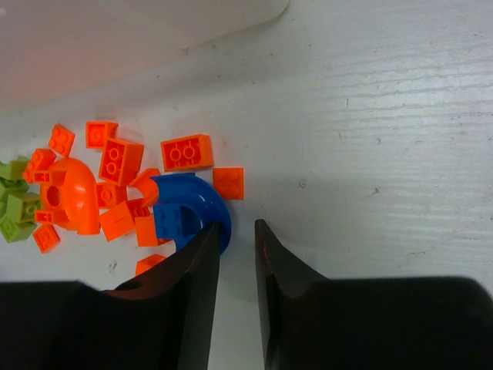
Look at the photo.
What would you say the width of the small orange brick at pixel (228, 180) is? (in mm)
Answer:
The width of the small orange brick at pixel (228, 180) is 16 mm.
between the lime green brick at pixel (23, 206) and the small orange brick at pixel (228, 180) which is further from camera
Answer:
In terms of distance to the camera, between the lime green brick at pixel (23, 206) and the small orange brick at pixel (228, 180) the larger belongs to the lime green brick.
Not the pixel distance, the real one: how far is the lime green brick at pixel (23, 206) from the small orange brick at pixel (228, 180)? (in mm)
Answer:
The segment joining the lime green brick at pixel (23, 206) and the small orange brick at pixel (228, 180) has a length of 141 mm.
